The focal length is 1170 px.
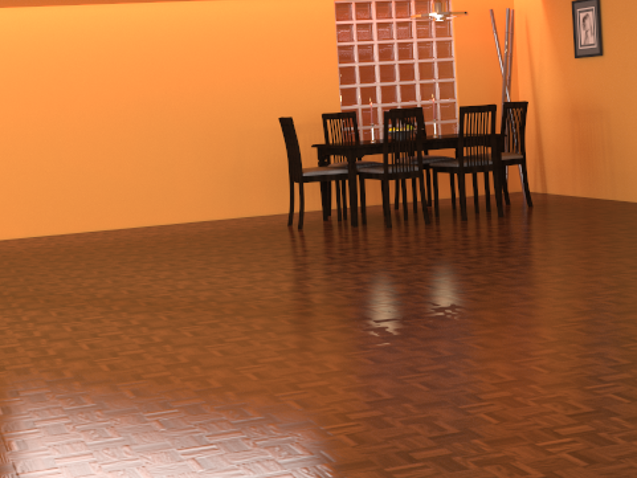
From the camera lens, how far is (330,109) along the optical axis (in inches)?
380

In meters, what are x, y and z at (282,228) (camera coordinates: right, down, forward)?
(-0.26, -0.08, 8.50)

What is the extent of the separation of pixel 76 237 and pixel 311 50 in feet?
8.16

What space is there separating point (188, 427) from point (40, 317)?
84.4 inches

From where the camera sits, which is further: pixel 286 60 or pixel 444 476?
pixel 286 60

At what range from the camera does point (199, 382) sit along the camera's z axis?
395 cm

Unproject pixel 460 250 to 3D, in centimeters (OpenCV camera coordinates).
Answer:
(80, 6, 679)

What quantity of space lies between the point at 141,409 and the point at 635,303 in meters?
2.26

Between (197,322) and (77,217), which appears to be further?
(77,217)

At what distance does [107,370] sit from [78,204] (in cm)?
496

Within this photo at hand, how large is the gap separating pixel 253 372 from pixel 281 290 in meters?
1.70

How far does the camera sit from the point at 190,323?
4993 mm

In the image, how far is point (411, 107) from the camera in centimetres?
938

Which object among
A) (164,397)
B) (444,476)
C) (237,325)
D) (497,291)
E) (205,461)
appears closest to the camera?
(444,476)

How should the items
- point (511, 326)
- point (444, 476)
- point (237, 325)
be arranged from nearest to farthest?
point (444, 476), point (511, 326), point (237, 325)

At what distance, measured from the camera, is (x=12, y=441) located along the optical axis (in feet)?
11.0

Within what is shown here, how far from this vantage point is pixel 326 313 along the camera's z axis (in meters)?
5.08

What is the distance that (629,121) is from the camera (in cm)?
886

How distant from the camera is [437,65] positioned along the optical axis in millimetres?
9974

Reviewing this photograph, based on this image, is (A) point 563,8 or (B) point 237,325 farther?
(A) point 563,8

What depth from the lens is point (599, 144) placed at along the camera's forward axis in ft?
30.3

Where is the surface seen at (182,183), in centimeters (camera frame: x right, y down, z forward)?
(-108, -44, 925)

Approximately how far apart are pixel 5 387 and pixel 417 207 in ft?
19.2
